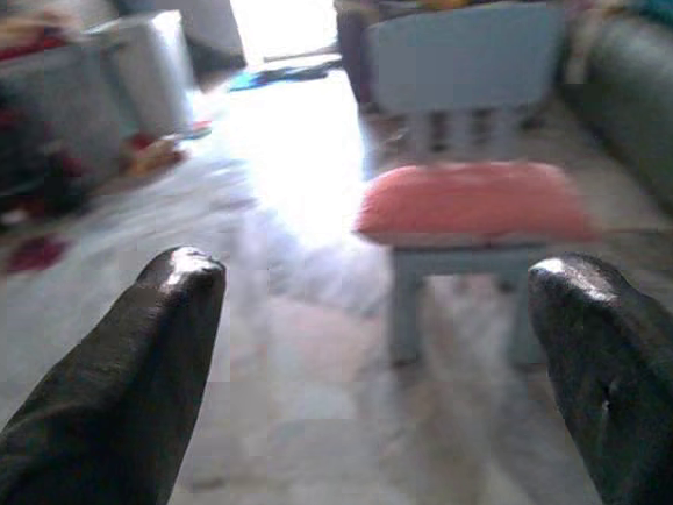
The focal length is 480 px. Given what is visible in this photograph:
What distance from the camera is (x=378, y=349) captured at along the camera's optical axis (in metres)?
1.079

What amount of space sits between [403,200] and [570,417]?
2.707 feet

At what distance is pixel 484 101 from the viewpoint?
3.146ft

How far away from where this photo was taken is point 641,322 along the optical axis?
70 mm

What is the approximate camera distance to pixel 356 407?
96.4cm

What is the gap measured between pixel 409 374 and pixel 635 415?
980mm

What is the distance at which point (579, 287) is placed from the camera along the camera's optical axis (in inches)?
3.25

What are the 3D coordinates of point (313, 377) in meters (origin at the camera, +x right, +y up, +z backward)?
(-0.049, -0.275, -1.047)

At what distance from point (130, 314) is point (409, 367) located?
3.276 ft

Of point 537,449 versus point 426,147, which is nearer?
point 537,449

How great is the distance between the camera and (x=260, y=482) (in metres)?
0.877

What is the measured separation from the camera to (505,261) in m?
0.848

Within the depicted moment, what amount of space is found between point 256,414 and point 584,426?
0.985m

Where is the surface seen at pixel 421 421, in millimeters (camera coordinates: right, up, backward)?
(166, -328, -917)

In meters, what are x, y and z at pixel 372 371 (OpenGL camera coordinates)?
(0.080, -0.259, -1.032)

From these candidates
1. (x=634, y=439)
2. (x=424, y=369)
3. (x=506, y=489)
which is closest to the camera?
(x=634, y=439)

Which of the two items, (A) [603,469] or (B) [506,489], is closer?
(A) [603,469]

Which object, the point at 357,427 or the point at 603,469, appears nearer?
the point at 603,469

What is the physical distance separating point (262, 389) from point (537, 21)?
0.921 metres

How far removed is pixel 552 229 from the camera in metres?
0.823

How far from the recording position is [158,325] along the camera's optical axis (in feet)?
0.232

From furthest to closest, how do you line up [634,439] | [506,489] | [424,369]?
[424,369]
[506,489]
[634,439]

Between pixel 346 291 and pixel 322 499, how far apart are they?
0.537m
